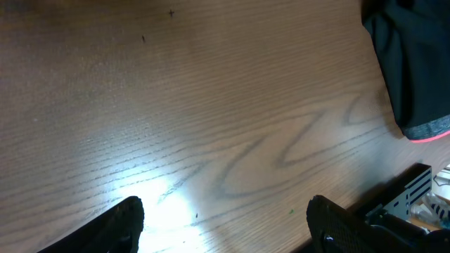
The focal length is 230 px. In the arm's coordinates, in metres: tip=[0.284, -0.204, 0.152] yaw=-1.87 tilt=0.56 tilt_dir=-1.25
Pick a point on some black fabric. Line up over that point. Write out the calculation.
Black fabric: at (406, 24)
Where the gripper would land: (154, 139)
Gap right in the image ≈ 0.370 m
Gap up in the image ≈ 0.157 m
Image right, in the arm's axes = (cos(yaw), sin(yaw)) = (cos(-1.87), sin(-1.87)) = (-0.295, -0.956)
Image up, in the arm's axes = (-sin(yaw), cos(yaw)) = (0.956, -0.295)
Move = gap right × image right + gap up × image up = 0.370 × (-0.295, -0.956) + 0.157 × (0.956, -0.295) = (0.041, -0.400) m
Goal = tip + move = (0.284, -0.204) + (0.041, -0.400) = (0.325, -0.604) m
Length of the move = √(0.041² + (-0.400)²) = 0.402 m
Lined up to begin with (within 0.02 m)? 0.402 ≥ 0.02, so no
